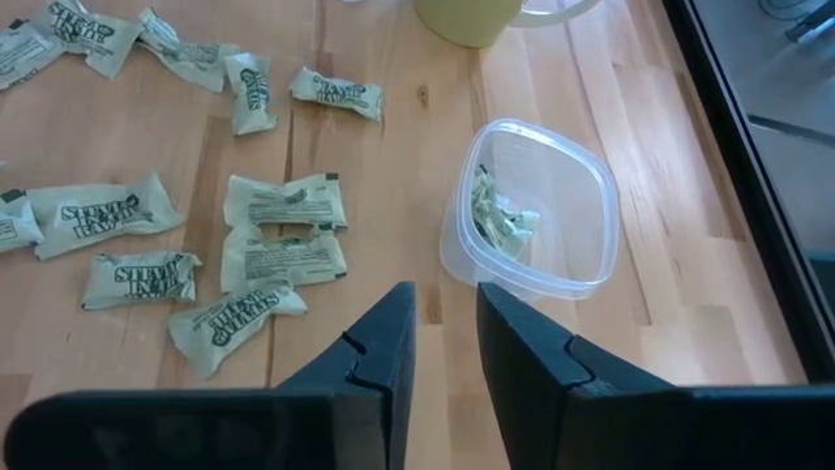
If the wrist rolled 180 degrees so the camera is upside down, would the packet at pixel <88, 213> show up to the left or right of the cup?
right
Suppose someone stood far beyond both objects, looking straight back toward the camera. Which would be farther from them, the cup or the packet at pixel <88, 213>?
the packet
If only the packet at pixel <88, 213> can be moved, which way, right or left, should it go in the camera image to line up with the gripper?
right
Suppose we store range-from-camera for the cup and the packet at pixel <88, 213>. Which gets the minimum of the two ranges, the packet at pixel <88, 213> or the cup?
the packet
If you spun the picture half a turn, which of the packet at pixel <88, 213> or the cup would sit higher in the frame?
the packet
